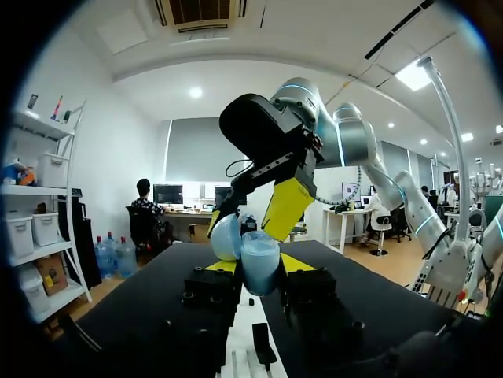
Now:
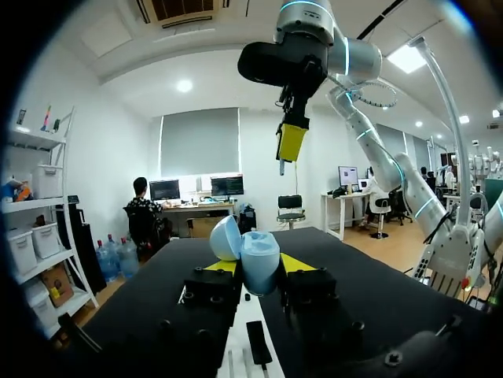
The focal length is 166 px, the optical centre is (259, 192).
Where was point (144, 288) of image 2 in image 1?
[145, 286]
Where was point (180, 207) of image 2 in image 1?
[182, 212]
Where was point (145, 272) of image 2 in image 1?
[145, 272]
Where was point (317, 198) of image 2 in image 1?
[319, 213]
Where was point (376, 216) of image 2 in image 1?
[377, 234]
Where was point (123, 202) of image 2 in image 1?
[126, 202]
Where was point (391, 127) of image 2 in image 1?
[395, 144]
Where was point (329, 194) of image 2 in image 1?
[331, 209]
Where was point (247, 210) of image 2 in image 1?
[249, 221]
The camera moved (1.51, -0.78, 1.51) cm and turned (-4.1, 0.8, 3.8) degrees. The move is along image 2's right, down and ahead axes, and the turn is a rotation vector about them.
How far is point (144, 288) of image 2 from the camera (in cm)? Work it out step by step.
Same point in image 1: (145, 286)
Lens distortion: too large to triangulate
Depth ~ 27.2 cm
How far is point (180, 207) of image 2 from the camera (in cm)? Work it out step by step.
Same point in image 1: (182, 212)
Lens distortion: too large to triangulate
Depth ~ 217.3 cm
